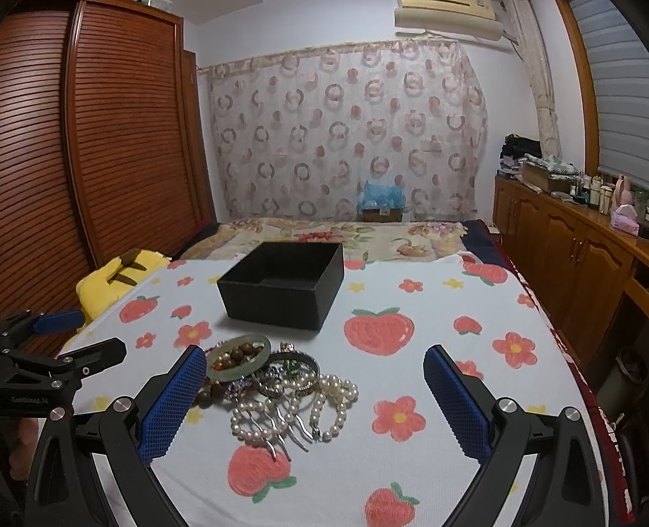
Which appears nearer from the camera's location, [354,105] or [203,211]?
[203,211]

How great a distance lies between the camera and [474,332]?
0.262m

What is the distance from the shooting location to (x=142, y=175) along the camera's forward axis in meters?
0.936

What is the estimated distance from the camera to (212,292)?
397mm

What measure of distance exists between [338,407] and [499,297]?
0.268 meters

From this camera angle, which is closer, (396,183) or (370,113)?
(370,113)

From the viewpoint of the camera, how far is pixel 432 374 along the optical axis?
0.311 feet

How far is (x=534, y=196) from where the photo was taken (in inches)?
49.93

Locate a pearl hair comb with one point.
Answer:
(273, 419)

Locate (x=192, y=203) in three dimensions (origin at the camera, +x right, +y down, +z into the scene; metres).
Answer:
(-0.719, -0.335, 1.315)

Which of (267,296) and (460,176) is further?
(460,176)

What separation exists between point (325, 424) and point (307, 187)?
7.028 ft

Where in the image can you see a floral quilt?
(337,235)

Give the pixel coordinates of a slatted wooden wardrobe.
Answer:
(77,154)

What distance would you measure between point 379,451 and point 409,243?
1151 millimetres

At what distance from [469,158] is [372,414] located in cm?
216.8

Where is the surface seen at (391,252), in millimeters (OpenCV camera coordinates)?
(297, -51, 1159)

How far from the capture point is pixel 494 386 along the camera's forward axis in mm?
192

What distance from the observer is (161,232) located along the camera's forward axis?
1.089 m

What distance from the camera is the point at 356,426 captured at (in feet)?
0.603
